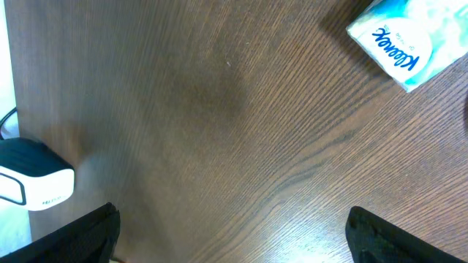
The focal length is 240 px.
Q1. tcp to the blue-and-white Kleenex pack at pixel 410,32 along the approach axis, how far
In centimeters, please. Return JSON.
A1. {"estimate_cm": 6.0}

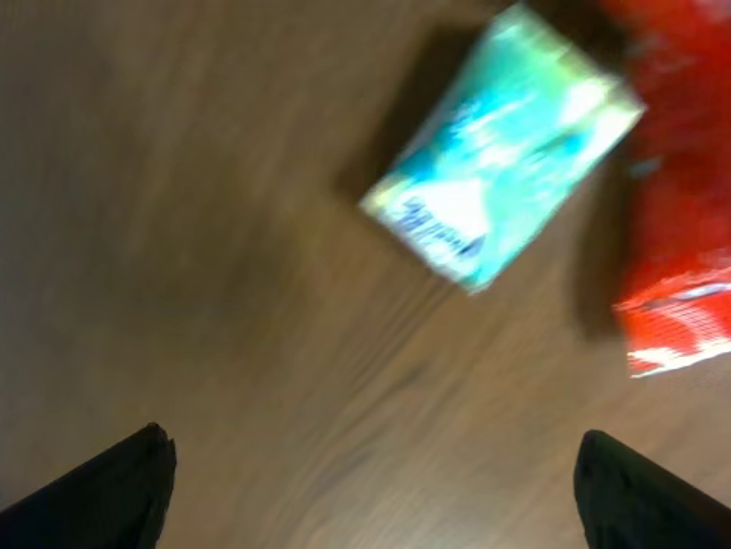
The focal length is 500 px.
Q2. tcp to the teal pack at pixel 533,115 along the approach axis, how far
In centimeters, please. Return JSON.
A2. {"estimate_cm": 8.6}

